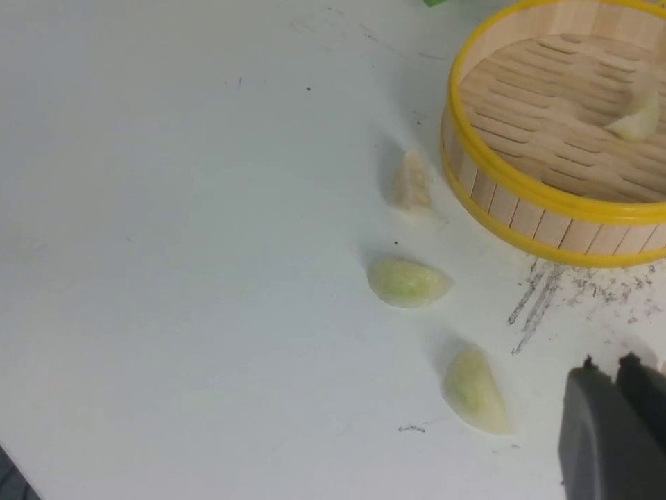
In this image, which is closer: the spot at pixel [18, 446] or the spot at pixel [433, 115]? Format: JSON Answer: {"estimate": "spot at pixel [18, 446]"}
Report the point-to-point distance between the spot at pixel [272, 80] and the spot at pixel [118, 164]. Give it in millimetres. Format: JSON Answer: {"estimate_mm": 154}
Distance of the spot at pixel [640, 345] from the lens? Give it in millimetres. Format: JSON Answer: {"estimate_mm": 412}
